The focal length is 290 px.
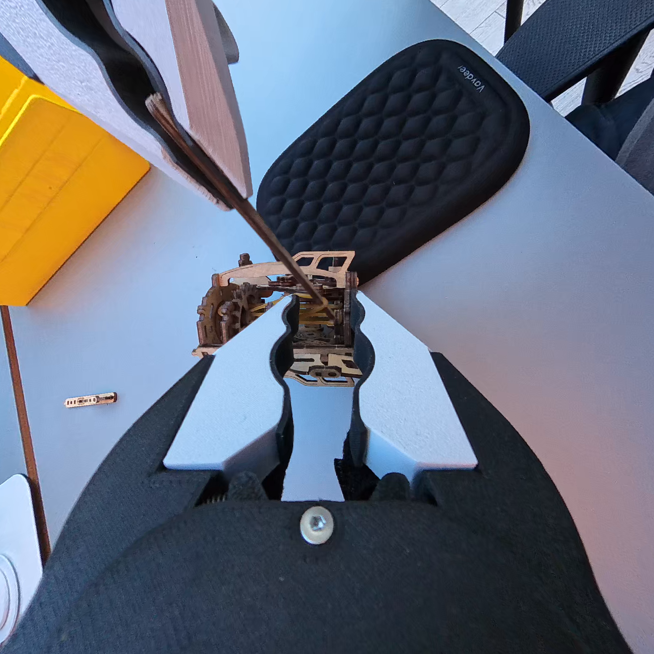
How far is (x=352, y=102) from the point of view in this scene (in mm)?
206

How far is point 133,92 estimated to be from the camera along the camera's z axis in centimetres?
8.7

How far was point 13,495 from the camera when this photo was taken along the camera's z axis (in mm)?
343

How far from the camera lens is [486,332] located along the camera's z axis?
0.580 ft

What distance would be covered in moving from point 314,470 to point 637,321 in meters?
0.208

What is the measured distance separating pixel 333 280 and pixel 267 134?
194mm

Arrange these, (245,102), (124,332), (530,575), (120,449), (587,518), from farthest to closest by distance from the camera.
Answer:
(124,332)
(245,102)
(587,518)
(120,449)
(530,575)

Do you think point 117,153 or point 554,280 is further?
point 117,153

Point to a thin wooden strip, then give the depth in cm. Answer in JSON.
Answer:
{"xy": [272, 245], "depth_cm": 11.3}

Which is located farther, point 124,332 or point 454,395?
point 124,332

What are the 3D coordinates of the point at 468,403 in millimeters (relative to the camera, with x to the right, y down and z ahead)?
(37, 20, 77)

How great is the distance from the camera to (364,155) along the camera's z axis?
20.1 cm

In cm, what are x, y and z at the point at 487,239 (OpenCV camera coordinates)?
(10.0, -5.5, 18.1)

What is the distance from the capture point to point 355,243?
19.6 centimetres

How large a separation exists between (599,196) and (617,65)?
0.359 m

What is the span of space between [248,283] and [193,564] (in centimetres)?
12.7

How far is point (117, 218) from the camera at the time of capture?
329mm

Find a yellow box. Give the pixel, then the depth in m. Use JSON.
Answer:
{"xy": [47, 200], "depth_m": 0.284}

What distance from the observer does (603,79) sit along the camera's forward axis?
1.185ft

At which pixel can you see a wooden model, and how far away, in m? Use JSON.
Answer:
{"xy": [235, 305], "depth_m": 0.149}
